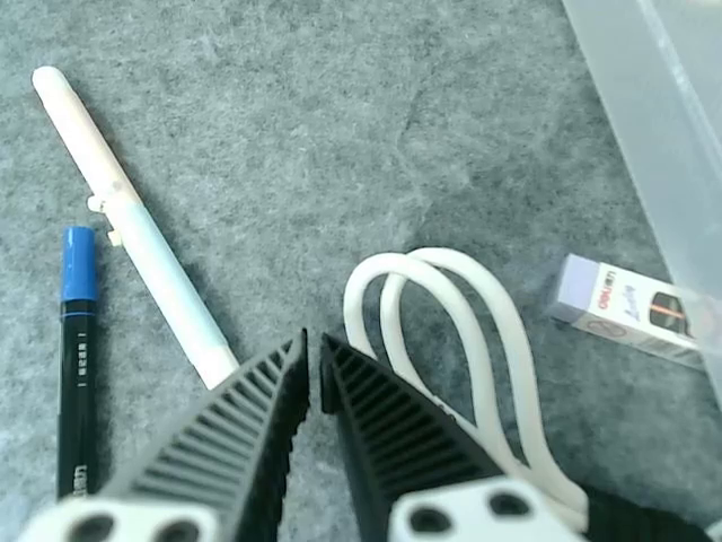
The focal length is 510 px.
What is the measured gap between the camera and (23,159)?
0.197 metres

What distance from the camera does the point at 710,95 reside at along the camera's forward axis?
14.7 centimetres

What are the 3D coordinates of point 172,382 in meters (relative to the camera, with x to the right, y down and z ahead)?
(-0.063, 0.036, 0.170)

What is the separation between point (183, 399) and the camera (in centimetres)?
16.9

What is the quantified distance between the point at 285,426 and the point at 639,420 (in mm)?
112

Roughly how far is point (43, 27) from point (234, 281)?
145 millimetres

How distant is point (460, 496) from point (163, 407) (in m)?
0.124

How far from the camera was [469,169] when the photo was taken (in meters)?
0.184

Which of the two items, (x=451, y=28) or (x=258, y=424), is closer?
(x=258, y=424)

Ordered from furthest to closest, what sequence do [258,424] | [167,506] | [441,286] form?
[441,286] → [258,424] → [167,506]

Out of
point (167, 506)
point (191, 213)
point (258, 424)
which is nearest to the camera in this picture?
point (167, 506)

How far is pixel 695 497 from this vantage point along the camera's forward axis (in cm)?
14.8

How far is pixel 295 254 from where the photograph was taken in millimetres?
179

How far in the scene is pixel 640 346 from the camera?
0.514 ft

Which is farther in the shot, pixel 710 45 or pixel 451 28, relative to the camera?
pixel 451 28

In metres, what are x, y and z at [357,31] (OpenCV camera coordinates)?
(-0.001, -0.097, 0.203)

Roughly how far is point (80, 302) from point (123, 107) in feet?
0.264

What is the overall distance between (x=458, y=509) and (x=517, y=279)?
0.110m

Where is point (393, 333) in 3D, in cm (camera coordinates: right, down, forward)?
(1.0, 1.8, 15.9)

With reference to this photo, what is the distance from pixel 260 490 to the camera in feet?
0.279

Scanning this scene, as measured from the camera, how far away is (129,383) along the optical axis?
17.2cm

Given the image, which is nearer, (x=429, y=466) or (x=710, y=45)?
(x=429, y=466)

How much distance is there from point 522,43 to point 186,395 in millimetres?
176
